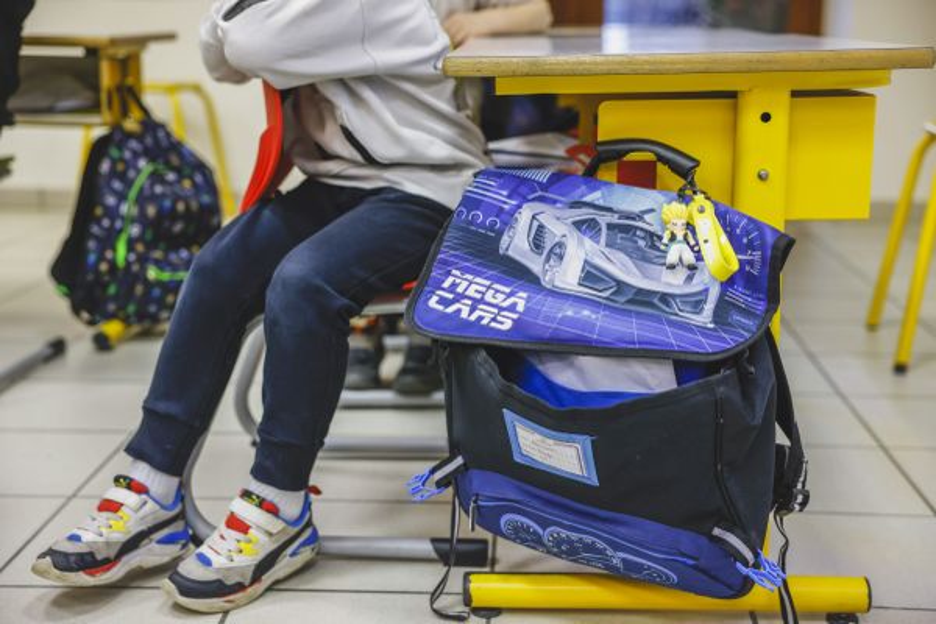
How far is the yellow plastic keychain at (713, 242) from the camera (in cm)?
236.8
